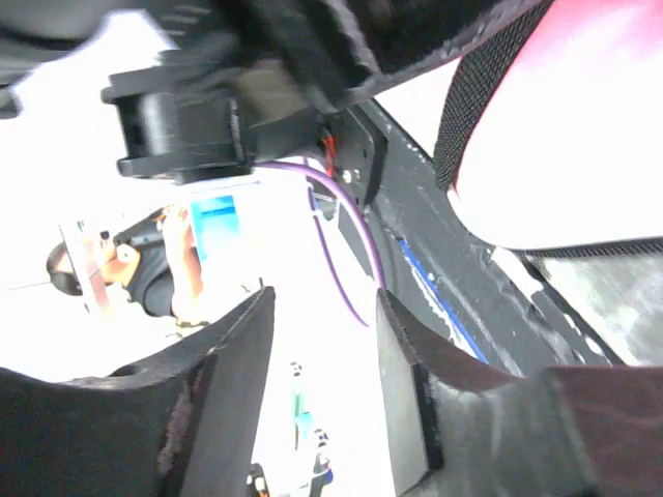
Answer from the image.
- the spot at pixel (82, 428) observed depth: 4.6 centimetres.
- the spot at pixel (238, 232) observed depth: 87.3 centimetres.
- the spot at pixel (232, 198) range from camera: 85.9 centimetres.
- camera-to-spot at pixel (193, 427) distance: 7.1 centimetres.
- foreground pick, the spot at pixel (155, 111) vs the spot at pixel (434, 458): The spot at pixel (434, 458).
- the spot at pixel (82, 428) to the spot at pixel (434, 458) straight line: 5.0 centimetres.
